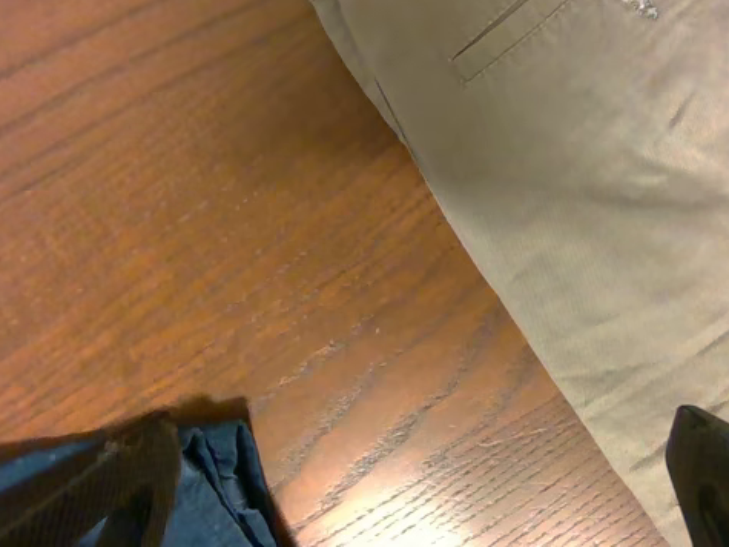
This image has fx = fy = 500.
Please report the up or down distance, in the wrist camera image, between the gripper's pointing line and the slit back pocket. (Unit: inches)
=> 3.0 up
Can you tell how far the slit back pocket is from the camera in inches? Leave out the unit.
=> 7.4
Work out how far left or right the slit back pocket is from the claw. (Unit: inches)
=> 1.3 to the right
